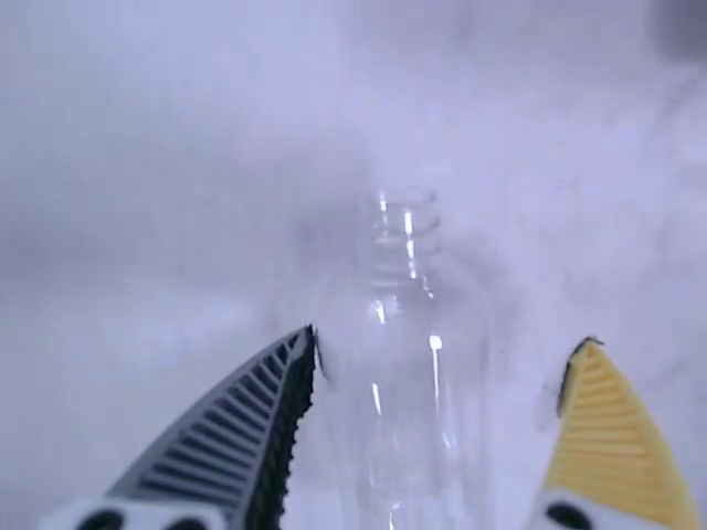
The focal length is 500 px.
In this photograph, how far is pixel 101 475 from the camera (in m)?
0.159

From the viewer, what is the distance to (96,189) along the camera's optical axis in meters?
0.127

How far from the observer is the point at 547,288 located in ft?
0.452

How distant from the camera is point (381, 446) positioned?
0.490ft

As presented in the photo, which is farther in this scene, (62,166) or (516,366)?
(516,366)

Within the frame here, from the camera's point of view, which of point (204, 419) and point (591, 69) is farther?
point (591, 69)

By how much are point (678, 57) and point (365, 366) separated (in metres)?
0.110

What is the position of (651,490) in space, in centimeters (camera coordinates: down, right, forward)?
(3.4, 4.6, 7.7)

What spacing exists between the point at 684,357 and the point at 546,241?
58 mm

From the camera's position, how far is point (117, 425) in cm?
15.3

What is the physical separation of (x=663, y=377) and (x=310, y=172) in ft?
0.391

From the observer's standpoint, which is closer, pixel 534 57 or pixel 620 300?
pixel 534 57

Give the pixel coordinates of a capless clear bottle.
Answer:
(403, 248)

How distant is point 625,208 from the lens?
0.130 m

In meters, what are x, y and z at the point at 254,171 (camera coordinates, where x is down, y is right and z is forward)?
(-0.024, -0.025, 0.125)

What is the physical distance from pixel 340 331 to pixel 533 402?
0.063 m

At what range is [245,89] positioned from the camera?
119 mm

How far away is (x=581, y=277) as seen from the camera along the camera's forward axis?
13.7 cm
